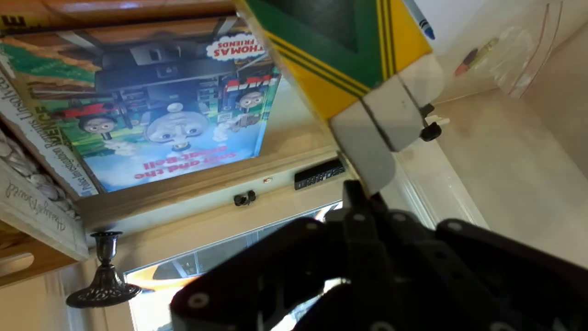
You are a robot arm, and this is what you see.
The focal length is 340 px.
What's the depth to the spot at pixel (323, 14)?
12.5 centimeters
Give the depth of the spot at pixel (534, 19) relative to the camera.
54.7 centimeters
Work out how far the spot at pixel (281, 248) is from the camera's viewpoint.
10.6 centimeters
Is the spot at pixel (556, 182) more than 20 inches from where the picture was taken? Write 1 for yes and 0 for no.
1
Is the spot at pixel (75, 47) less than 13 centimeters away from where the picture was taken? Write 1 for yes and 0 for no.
0
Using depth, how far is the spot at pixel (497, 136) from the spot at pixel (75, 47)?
81.1 centimeters
